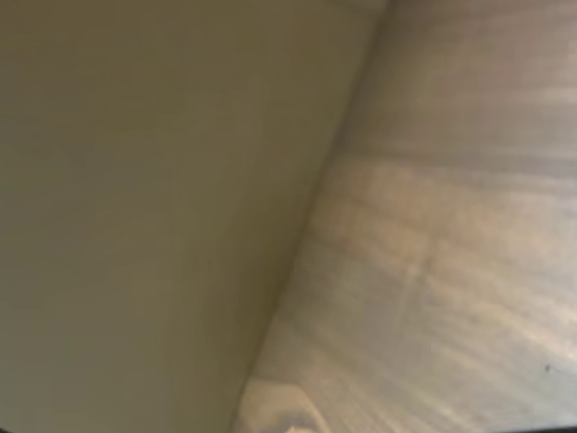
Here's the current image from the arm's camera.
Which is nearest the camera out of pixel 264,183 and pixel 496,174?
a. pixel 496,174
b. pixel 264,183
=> a.
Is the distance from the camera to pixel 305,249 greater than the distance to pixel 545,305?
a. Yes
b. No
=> a.
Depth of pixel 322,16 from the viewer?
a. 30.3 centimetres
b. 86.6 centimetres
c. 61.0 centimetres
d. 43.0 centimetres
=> b.
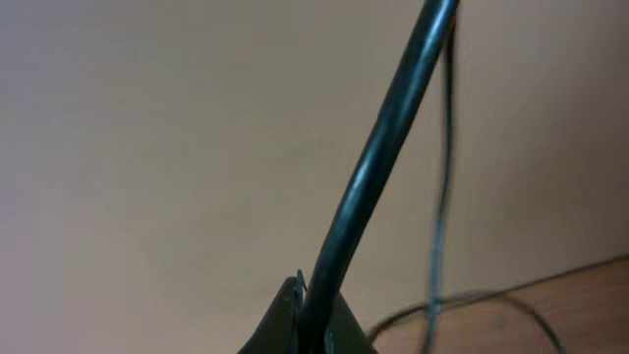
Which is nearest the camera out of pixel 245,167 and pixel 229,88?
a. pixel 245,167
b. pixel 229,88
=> b.
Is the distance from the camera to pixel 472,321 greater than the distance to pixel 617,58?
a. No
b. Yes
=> b.
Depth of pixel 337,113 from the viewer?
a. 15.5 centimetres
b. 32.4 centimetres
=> b.
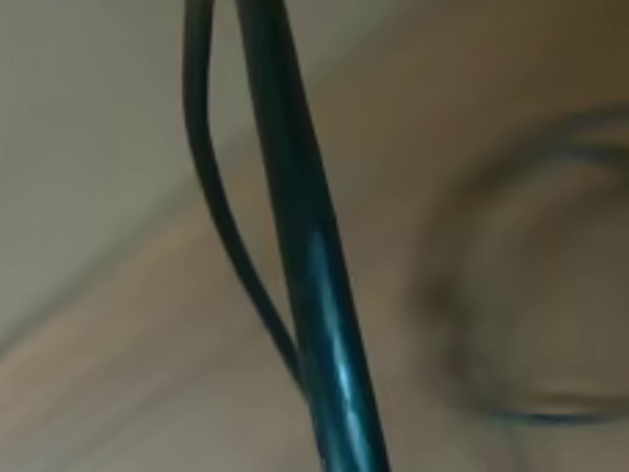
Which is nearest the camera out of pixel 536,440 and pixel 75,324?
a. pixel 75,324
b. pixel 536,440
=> b.
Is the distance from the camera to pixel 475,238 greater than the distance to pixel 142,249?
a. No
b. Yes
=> a.
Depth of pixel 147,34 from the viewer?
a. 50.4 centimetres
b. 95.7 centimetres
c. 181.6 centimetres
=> a.
